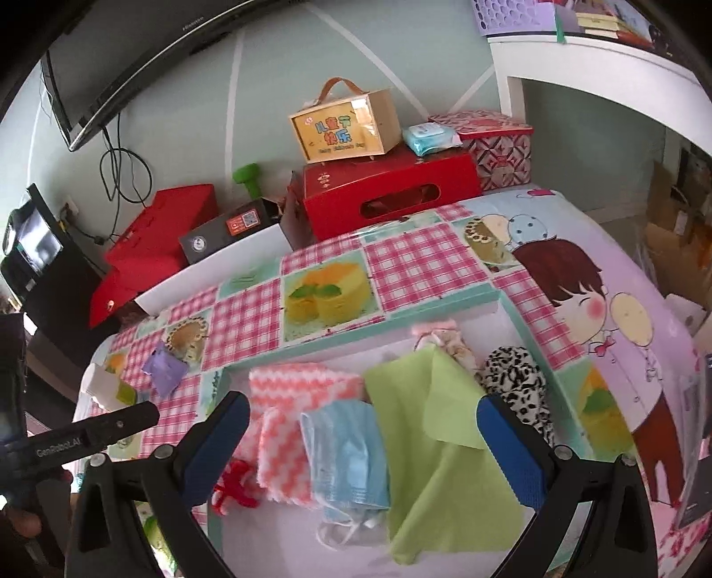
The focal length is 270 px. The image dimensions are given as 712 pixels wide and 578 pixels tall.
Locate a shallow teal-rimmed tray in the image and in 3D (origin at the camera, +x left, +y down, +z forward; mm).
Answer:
(359,340), at (2, 25, 254)

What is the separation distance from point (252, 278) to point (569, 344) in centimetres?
42.3

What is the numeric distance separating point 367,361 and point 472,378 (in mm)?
108

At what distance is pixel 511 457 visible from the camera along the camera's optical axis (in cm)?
7.2

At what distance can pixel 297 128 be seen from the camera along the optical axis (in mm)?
492

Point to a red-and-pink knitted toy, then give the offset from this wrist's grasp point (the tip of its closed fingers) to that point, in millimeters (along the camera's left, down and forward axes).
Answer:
(234, 487), offset (105, 107, 45)

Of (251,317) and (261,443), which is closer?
(261,443)

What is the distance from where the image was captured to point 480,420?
9.9 centimetres

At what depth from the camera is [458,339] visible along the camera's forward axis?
0.706 ft

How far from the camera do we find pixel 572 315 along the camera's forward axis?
0.701 feet

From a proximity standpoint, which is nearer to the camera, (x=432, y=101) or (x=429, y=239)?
(x=429, y=239)

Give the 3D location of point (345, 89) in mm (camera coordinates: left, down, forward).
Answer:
(36, -518, 474)

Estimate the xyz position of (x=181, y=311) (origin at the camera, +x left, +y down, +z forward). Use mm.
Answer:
(321, -4, 413)

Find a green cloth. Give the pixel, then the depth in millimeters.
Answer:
(445, 467), 153 millimeters

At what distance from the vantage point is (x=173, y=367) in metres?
0.31

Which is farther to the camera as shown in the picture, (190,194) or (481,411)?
(190,194)

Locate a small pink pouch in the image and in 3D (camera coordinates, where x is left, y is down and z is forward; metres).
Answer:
(438,338), at (-0.064, 0.021, 0.218)

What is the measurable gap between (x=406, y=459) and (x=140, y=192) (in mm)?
917

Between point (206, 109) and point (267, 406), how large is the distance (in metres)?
0.71

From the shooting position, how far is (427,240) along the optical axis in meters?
0.34

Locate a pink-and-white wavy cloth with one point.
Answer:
(289,400)

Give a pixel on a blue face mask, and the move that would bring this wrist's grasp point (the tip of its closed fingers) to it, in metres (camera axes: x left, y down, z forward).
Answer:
(345, 454), offset (0.012, 0.061, 0.042)

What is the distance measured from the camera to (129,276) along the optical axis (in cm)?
44.4
